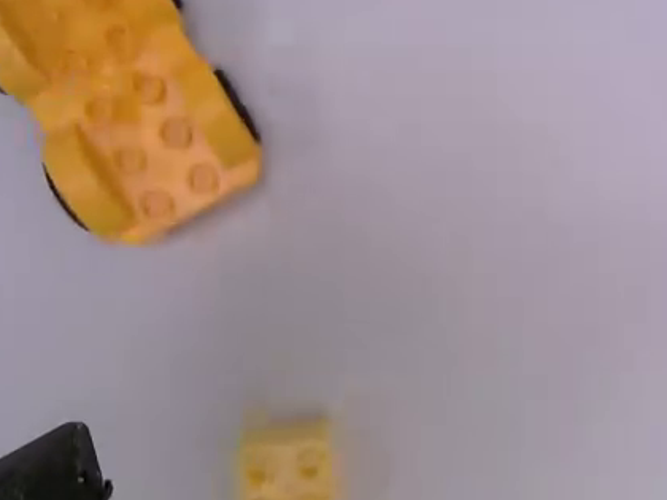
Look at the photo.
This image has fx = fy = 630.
Estimate depth: the spot at pixel column 78, row 308.
A) 37.3 centimeters
B) 21.7 centimeters

B

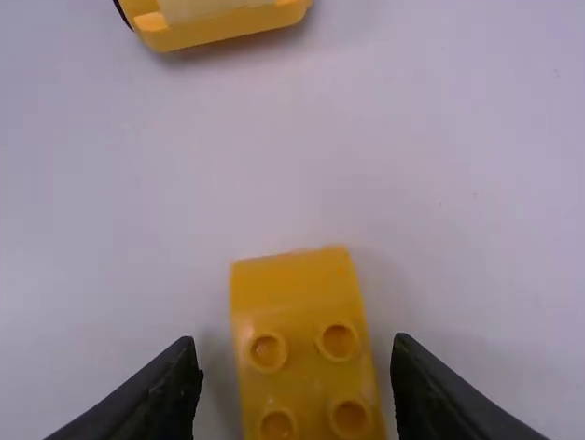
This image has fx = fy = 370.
Estimate depth: the studded block near column 300, row 288.
A) 8.5 centimeters
B) 4.3 centimeters
C) 16.6 centimeters

A

